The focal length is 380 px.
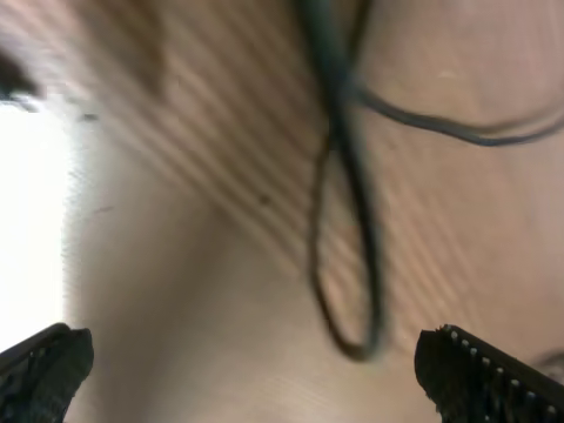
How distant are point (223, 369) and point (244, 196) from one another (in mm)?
133

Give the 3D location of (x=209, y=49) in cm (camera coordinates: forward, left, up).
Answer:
(15.2, 2.9, 6.5)

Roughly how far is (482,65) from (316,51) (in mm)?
102

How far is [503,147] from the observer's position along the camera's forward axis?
254 millimetres

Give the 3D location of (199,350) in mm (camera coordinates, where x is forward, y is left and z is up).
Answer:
(239, 53, -89)

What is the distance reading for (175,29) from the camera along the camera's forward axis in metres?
0.14

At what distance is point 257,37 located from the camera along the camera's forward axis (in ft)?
0.52

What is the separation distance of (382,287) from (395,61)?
15.8cm

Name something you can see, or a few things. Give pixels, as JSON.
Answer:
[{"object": "long black cable", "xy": [346, 118]}]

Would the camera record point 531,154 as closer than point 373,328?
Yes

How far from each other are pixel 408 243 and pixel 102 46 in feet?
0.71

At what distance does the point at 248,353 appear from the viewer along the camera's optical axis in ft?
0.85

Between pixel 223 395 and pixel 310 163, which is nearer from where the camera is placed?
pixel 310 163

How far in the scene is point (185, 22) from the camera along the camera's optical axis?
0.472 ft

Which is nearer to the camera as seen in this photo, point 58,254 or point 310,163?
point 58,254

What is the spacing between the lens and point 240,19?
0.495 ft

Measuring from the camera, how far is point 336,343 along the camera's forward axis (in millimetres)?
295

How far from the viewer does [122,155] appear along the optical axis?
0.523ft
